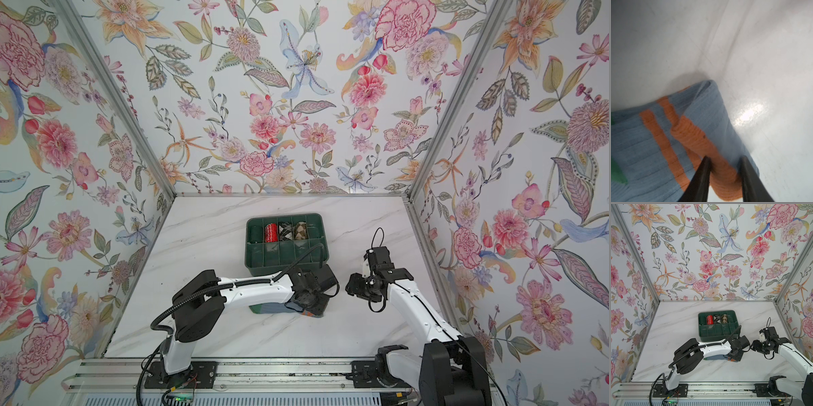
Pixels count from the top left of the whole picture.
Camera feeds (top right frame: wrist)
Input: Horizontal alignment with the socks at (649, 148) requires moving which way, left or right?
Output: Confirmed: left.
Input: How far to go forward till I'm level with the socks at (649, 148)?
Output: 0.7cm in the pointing direction.
